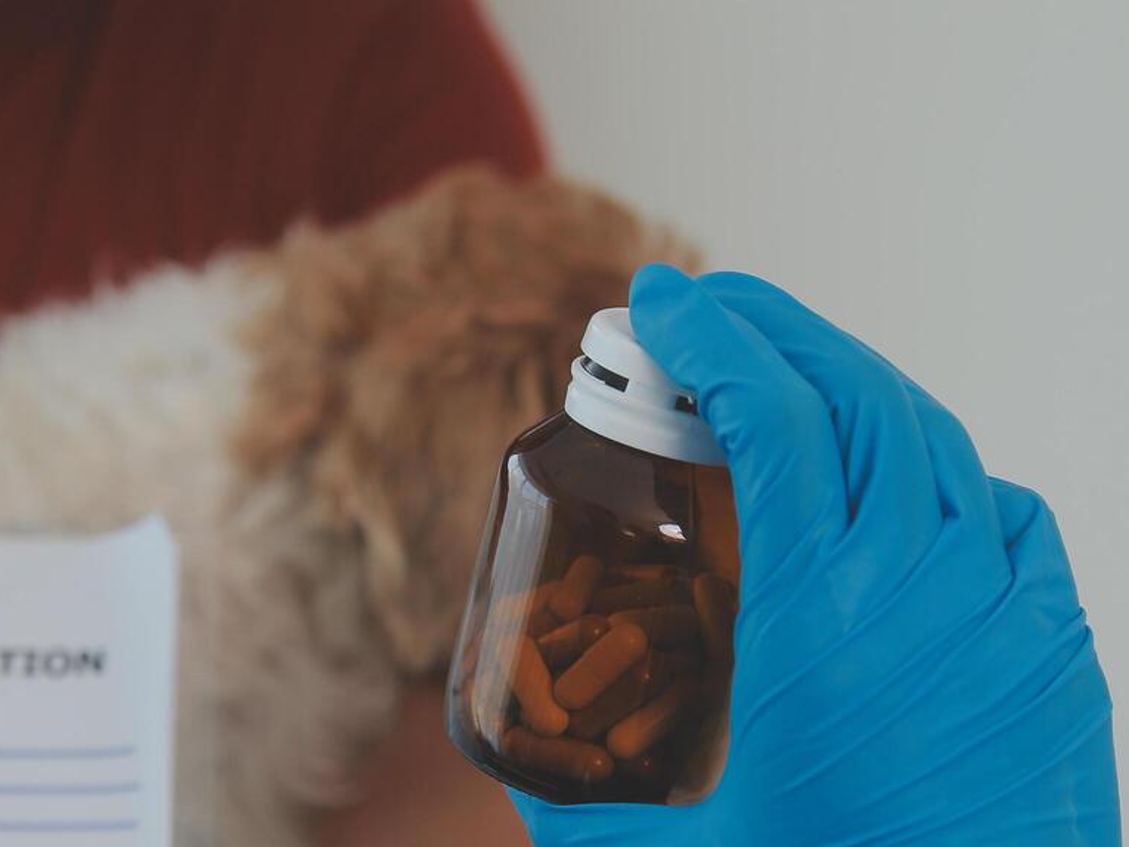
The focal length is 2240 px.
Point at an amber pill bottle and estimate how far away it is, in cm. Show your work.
Pixel: (605, 595)
Edges: (583, 799), (622, 309)
Size in pixels = sqrt((622 - 583)^2 + (799 - 309)^2) = 492 px
Actual size: about 9.1 cm
Depth = focal length * actual size / size in pixels = 2240 * 9.1 / 492 = 41.4 cm
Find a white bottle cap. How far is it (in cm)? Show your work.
Pixel: (635, 396)
Edges: (580, 338), (704, 465)
Size in pixels = sqrt((704 - 580)^2 + (465 - 338)^2) = 177 px
Actual size: about 3.3 cm
Depth = focal length * actual size / size in pixels = 2240 * 3.3 / 177 = 41.8 cm
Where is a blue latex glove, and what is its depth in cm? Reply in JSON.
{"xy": [896, 779], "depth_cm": 42.2}
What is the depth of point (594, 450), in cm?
41.4
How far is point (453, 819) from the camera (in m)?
0.62
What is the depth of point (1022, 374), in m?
0.67
